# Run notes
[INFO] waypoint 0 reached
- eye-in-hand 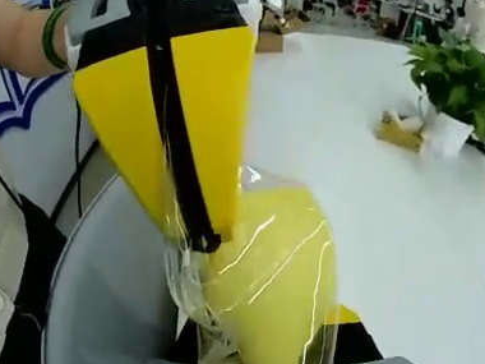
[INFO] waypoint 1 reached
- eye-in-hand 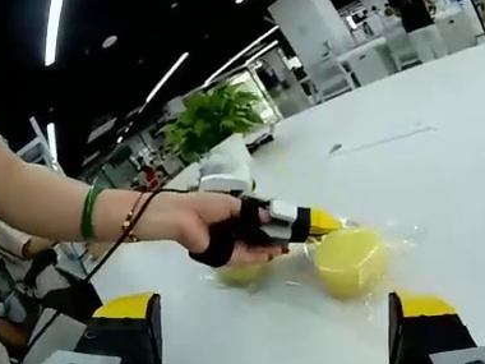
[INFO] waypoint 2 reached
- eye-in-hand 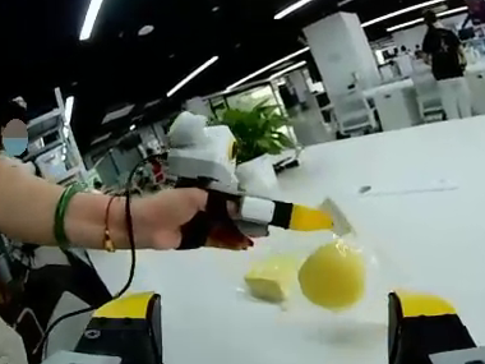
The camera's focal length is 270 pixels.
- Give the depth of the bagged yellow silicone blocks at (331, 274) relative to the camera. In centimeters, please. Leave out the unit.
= 26.3
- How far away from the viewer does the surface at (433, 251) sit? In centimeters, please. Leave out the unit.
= 33.1
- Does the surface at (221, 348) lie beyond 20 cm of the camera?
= Yes.
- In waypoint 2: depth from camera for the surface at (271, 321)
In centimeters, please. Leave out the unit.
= 37.0
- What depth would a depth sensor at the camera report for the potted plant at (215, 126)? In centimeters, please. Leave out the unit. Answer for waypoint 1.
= 89.3
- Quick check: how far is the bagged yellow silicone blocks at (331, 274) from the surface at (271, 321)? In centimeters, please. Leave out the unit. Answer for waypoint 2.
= 16.4
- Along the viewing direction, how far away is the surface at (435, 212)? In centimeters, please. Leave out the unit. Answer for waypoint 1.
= 25.5
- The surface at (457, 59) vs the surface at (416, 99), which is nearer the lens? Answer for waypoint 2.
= surface at (457, 59)
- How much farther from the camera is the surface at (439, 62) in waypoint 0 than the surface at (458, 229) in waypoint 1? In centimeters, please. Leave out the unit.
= 27.9
